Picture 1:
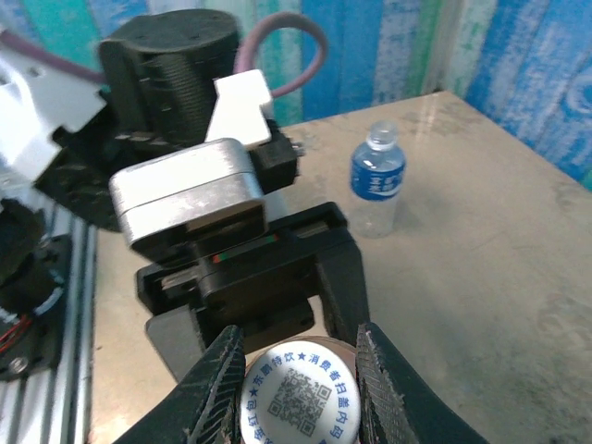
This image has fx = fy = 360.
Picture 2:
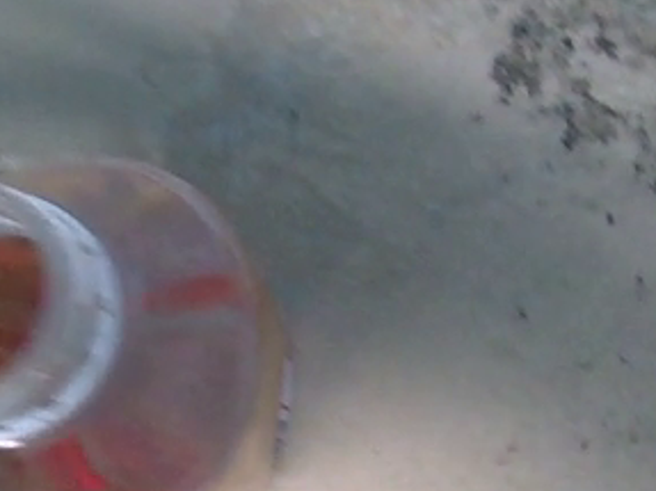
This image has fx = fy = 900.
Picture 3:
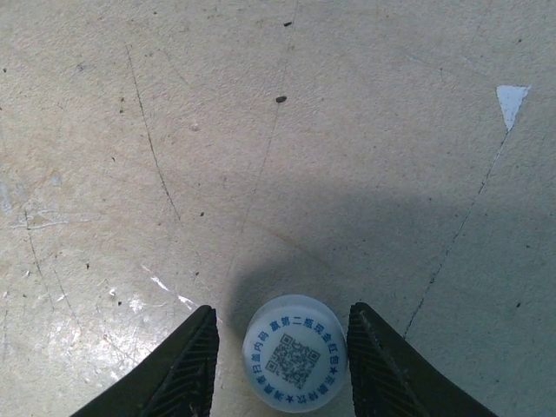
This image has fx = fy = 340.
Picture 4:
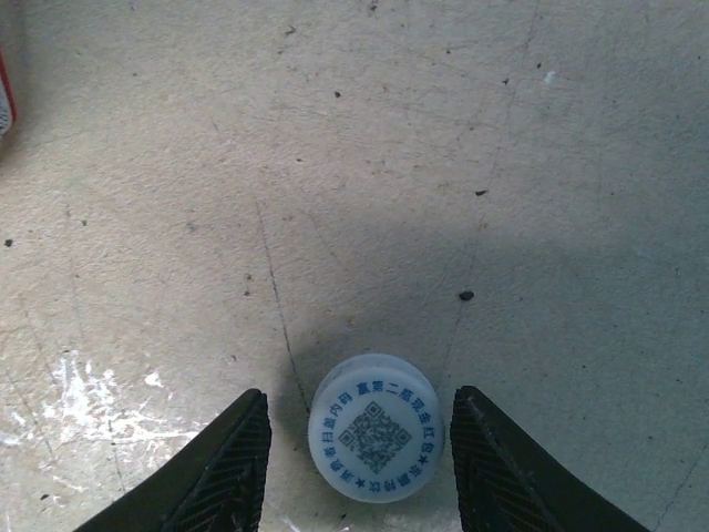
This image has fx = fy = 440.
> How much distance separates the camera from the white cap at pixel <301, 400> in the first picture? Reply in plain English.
7.6 cm from the camera.
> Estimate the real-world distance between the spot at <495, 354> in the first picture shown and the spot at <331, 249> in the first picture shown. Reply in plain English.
About 31.8 cm apart.
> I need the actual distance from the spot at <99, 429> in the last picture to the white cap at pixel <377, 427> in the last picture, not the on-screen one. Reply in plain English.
About 6.8 cm, straight-line.
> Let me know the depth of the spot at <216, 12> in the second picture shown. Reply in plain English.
Maybe 31.1 cm.
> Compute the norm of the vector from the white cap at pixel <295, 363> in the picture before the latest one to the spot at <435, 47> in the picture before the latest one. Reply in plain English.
~10.3 cm
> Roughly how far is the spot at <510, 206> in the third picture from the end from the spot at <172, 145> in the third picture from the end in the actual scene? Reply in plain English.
Best guess: 10.9 cm.
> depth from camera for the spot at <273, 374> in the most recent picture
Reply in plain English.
10.4 cm from the camera.
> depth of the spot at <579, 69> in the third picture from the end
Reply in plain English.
About 31.0 cm from the camera.
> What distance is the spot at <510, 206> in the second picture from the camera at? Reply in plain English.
About 29.5 cm from the camera.
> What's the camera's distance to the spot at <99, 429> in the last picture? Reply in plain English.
Its depth is about 10.5 cm.
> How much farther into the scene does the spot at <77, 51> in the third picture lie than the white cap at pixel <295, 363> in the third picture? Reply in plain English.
Estimated 2.2 cm.
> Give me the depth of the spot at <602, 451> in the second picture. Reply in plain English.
Approximately 27.3 cm.
